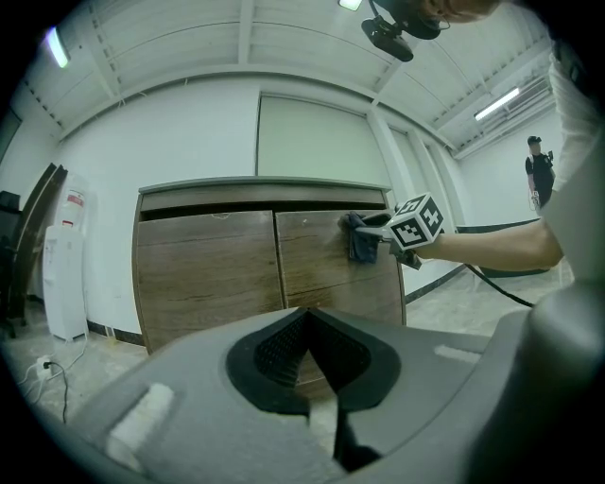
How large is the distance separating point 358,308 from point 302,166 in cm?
119.6

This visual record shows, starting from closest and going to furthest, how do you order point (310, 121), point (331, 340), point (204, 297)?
1. point (331, 340)
2. point (204, 297)
3. point (310, 121)

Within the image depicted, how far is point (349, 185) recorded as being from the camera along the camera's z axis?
401 millimetres

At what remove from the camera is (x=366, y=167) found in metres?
1.395

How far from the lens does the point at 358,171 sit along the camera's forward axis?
1352 mm

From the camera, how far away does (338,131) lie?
4.599 feet

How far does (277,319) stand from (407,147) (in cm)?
292.0

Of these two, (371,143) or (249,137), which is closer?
(249,137)

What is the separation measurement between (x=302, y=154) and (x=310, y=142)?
0.210 meters

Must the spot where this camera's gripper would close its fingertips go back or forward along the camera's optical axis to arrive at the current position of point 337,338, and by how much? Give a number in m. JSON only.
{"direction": "back", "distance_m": 0.036}

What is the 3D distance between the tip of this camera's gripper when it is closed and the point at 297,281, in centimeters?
21.8

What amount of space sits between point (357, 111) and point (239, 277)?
2478 mm

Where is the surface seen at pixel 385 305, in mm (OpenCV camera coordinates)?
(248, 202, 369)

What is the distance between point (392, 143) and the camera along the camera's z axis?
4.749 feet

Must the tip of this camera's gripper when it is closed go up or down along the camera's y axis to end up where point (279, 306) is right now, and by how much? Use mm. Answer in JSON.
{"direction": "down", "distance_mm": 101}

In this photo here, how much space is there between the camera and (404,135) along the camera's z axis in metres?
1.867

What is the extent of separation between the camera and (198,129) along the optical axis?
822mm

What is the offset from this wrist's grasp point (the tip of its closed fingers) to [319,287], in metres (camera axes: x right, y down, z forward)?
(0.034, 0.066, 0.223)

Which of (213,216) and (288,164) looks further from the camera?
(288,164)

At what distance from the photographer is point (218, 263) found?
28.3 centimetres

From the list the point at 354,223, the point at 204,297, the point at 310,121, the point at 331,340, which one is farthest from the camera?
the point at 310,121

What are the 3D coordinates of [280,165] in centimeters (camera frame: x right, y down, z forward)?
(-19.5, -63.1, 113.9)

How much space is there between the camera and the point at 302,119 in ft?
4.279

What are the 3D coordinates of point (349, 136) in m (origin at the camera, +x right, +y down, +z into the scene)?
(0.551, -1.218, 1.431)

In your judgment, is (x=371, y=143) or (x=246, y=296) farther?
(x=371, y=143)

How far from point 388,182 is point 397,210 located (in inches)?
61.40

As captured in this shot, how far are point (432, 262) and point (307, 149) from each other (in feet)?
5.743
